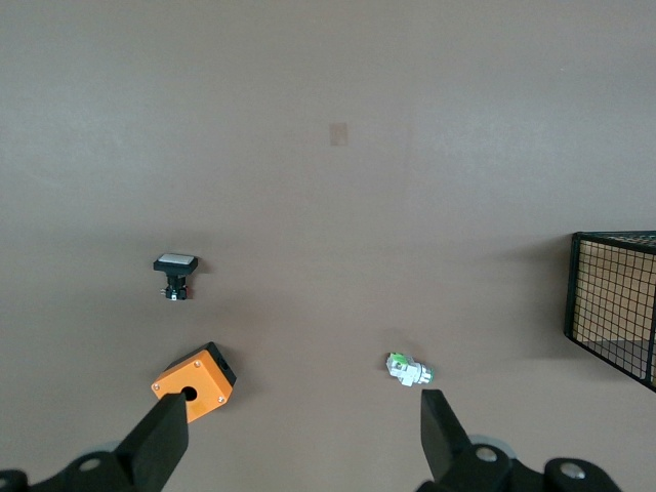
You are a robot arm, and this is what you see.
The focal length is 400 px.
how far away is the point at (x=312, y=104) from the camera in this shot
0.524 m.
Which has the larger distance to the camera, the point at (x=466, y=448) or the point at (x=458, y=388)?
The point at (x=458, y=388).
Report the point-to-point distance between the point at (x=458, y=388) and the point at (x=312, y=104).
0.462 m.
How far away from the viewer does the point at (x=106, y=168) sit?
0.533 m.
How far does the camera sit from the point at (x=447, y=361)?
0.587 m.
So how far away from us is the point at (x=488, y=311) in this picture?
0.575 m.
What's the distance from my viewpoint to the point at (x=50, y=17)?
0.500 m.
